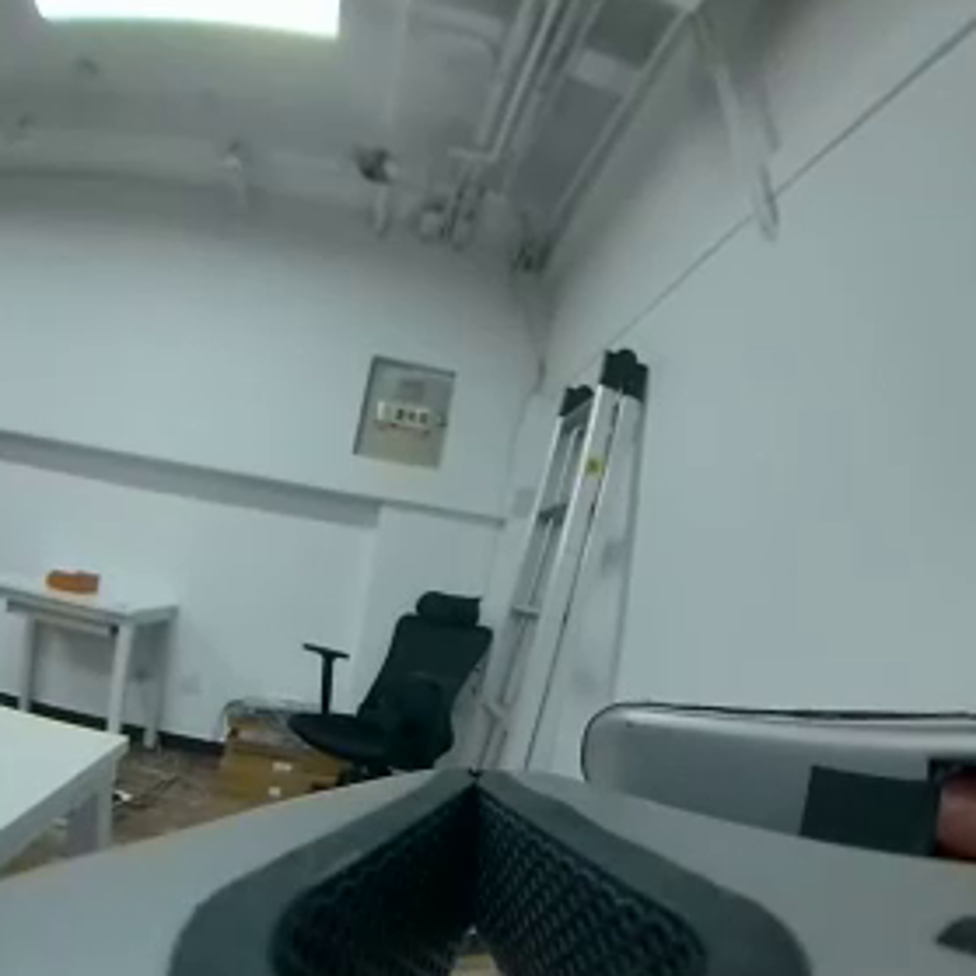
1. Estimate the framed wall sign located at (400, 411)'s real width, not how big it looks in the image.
0.5 m
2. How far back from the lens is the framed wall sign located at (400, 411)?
2.8 m
